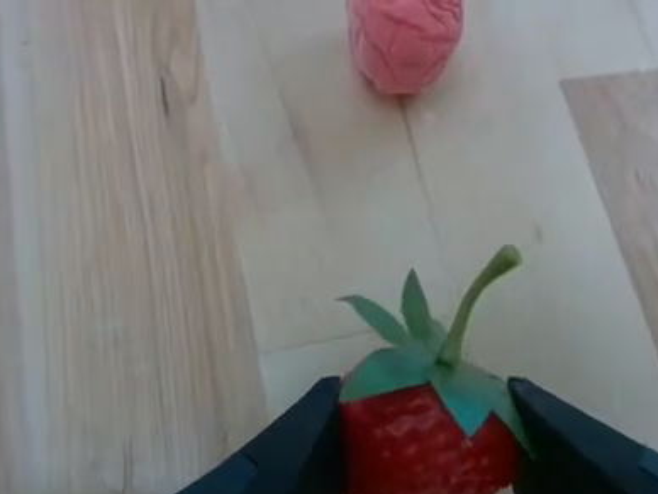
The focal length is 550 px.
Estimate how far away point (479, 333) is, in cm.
11.2
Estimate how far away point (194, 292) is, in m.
0.106
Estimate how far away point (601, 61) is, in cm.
13.2
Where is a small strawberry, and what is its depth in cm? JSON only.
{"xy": [428, 413], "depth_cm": 8.8}
